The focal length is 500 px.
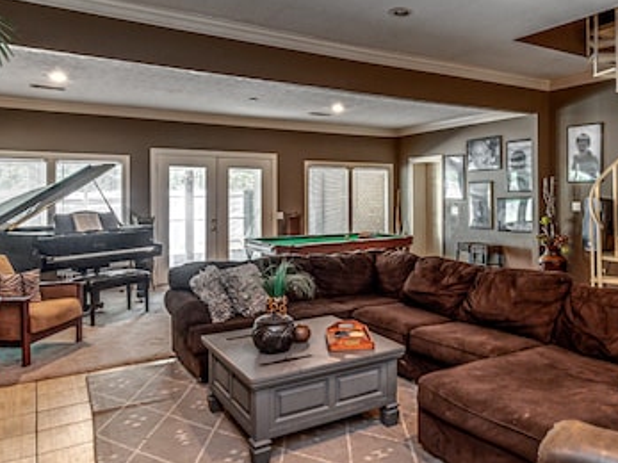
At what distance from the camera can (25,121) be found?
7121 mm

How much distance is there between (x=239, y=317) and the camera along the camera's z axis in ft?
12.9

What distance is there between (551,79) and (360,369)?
17.7 ft

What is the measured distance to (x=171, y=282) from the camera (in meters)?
4.46

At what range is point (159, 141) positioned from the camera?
790 centimetres

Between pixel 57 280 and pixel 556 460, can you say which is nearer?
pixel 556 460

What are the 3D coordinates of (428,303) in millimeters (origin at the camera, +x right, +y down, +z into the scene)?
(993, 587, 3993)

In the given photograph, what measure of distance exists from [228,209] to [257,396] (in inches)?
239

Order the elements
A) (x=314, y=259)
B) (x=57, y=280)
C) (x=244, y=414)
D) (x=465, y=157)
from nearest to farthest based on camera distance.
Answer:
(x=244, y=414) → (x=314, y=259) → (x=57, y=280) → (x=465, y=157)

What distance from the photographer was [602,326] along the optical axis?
8.77ft

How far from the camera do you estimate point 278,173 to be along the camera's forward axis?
8.73 metres

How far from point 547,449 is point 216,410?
224 cm

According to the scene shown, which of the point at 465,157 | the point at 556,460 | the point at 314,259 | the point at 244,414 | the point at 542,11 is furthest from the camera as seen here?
the point at 465,157

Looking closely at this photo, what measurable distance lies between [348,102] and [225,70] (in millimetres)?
2544

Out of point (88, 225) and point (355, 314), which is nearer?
point (355, 314)

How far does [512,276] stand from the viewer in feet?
11.2

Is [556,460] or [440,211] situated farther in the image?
[440,211]

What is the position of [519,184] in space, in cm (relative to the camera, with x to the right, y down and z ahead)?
(311, -70, 692)

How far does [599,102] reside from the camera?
19.0 feet

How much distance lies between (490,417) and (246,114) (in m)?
6.74

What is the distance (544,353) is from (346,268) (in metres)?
2.24

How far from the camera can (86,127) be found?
24.5 ft

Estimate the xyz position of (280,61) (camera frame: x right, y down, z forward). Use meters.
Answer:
(-0.24, -1.62, 4.72)
